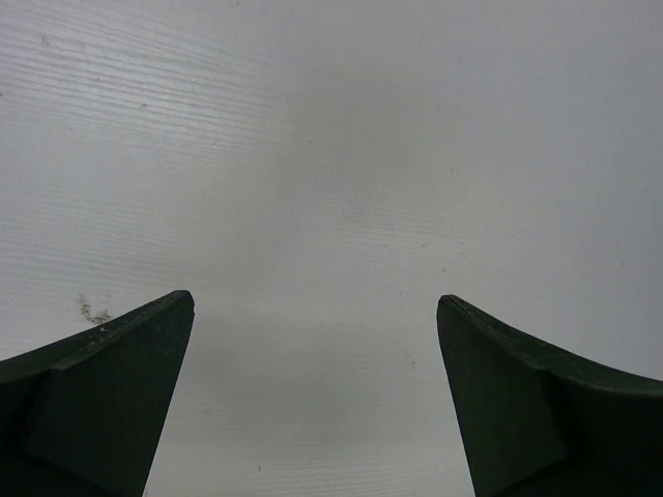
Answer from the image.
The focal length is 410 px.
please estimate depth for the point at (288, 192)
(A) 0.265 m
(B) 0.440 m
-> A
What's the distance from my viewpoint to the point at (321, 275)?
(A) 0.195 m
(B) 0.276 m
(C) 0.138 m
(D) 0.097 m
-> B
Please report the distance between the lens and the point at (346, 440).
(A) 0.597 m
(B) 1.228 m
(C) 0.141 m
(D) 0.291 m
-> D
